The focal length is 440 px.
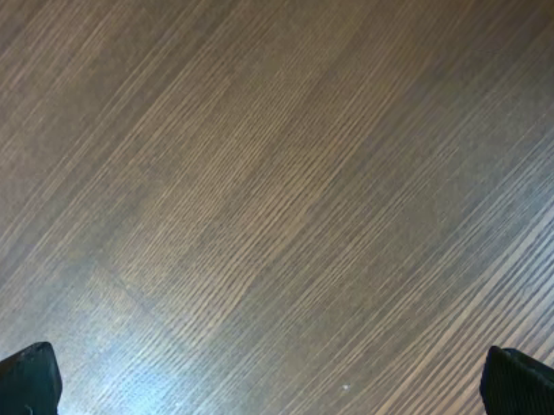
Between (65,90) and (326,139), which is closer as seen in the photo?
(326,139)

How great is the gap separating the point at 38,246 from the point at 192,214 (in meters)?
0.121

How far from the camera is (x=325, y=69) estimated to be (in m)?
0.305

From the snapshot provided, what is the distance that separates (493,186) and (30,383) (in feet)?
0.937

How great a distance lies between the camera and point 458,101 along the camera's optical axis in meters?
0.294

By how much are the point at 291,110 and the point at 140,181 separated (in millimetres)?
120

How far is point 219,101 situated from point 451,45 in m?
0.164

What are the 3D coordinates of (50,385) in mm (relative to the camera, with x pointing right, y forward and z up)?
(-47, 91, -37)

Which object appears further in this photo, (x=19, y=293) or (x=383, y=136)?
(x=19, y=293)

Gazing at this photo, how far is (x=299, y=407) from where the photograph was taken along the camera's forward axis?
0.998 feet

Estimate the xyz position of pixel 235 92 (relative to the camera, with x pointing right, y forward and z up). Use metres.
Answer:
(-0.029, 0.313, 0.082)

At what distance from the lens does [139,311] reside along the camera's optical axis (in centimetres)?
31.9

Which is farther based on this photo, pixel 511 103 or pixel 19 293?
pixel 19 293

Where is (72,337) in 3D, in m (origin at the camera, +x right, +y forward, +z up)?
(-0.150, 0.325, -0.095)

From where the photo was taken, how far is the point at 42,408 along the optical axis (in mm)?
88

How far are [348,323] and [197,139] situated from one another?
16.7 centimetres

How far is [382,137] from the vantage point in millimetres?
300

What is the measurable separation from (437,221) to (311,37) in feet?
0.506

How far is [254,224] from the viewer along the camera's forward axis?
0.310 metres

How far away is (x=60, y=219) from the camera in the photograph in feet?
1.074

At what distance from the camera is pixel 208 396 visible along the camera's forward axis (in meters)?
0.312
